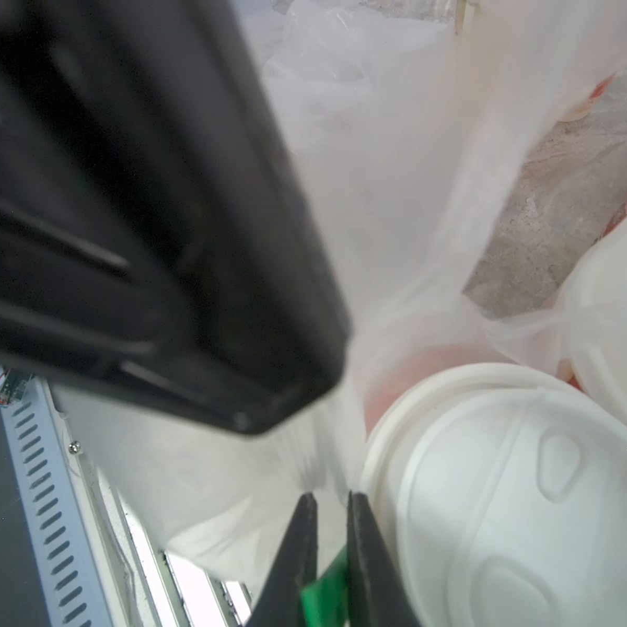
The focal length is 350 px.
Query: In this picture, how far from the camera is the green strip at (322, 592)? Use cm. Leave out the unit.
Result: 6.7
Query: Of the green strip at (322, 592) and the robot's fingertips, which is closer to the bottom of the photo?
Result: the green strip at (322, 592)
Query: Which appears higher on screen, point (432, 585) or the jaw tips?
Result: the jaw tips
